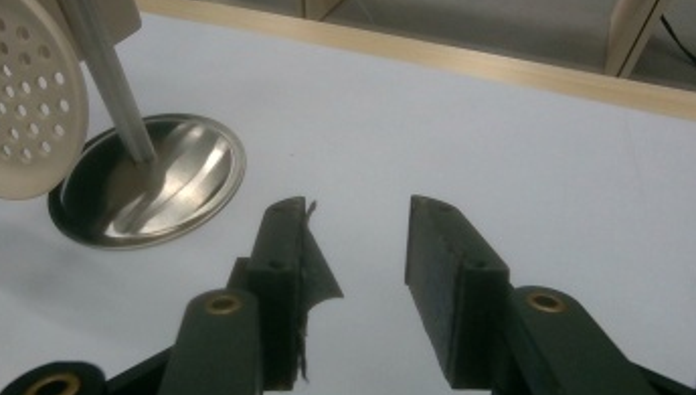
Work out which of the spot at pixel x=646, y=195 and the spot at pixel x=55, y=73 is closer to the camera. spot at pixel x=55, y=73
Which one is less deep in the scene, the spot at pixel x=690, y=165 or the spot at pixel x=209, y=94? spot at pixel x=690, y=165
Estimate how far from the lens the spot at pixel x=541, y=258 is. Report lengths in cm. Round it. 28
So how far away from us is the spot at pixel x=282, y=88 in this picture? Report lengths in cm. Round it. 41
